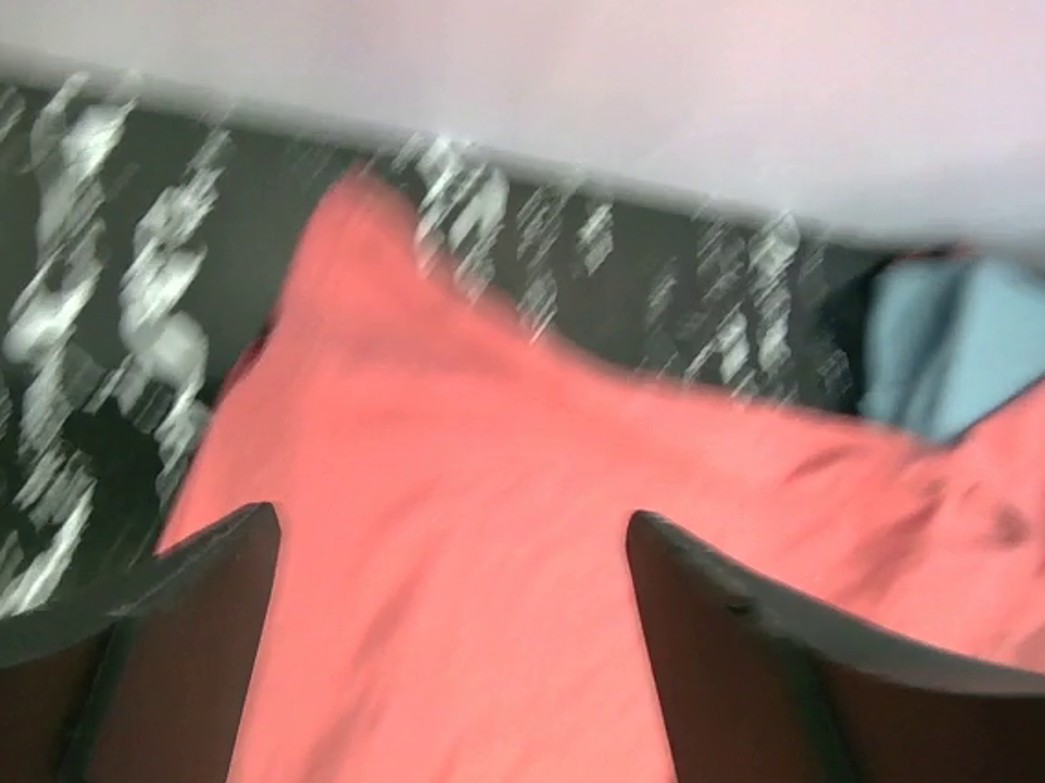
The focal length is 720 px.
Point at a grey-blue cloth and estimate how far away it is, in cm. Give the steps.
Pixel: (954, 325)
Endpoints: (952, 261), (952, 439)
Size in pixels = 439 - 261 = 178 px
Real size ≈ 11.3 cm
Distance = focal length × real size / size in pixels = 720 × 11.3 / 178 = 45.7 cm
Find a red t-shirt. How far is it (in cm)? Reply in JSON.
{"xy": [451, 706], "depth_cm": 32.6}
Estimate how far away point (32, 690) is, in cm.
6.6
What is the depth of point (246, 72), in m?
0.275
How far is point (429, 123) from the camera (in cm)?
31.6
